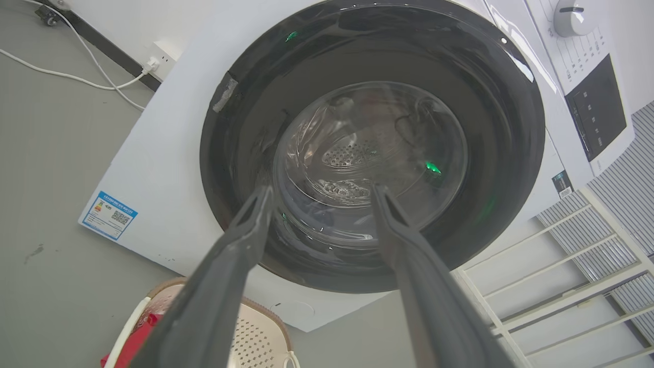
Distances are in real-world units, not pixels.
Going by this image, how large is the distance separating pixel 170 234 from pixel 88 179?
0.913 feet

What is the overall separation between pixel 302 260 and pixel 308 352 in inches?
16.05

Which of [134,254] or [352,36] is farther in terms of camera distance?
[134,254]

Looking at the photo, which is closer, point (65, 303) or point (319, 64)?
point (319, 64)

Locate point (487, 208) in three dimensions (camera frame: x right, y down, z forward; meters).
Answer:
(0.278, 0.055, 0.427)

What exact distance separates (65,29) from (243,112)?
3.137ft

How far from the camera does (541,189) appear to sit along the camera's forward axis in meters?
0.483

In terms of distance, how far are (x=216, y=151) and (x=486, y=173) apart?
1.360ft

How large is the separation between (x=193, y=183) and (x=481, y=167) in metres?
0.469

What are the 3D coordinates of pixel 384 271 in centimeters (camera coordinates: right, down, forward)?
(11.5, 18.8, 49.4)

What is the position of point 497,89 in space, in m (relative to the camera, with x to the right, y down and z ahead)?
(0.228, -0.116, 0.327)

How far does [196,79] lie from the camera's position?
330 millimetres

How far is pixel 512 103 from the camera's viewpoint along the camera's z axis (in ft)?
1.097

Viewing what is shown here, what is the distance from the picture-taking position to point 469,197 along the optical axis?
423mm

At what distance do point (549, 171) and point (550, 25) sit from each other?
0.267m

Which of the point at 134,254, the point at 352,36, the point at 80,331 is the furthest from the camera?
the point at 134,254

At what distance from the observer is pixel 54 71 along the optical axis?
2.133ft

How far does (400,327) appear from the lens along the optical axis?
110.1cm

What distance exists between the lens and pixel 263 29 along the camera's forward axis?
0.301m

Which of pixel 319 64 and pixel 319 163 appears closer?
pixel 319 64

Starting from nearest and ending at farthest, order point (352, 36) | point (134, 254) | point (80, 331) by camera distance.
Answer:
point (352, 36), point (80, 331), point (134, 254)

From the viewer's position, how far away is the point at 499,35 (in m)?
0.295

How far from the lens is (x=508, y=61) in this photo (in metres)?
0.308
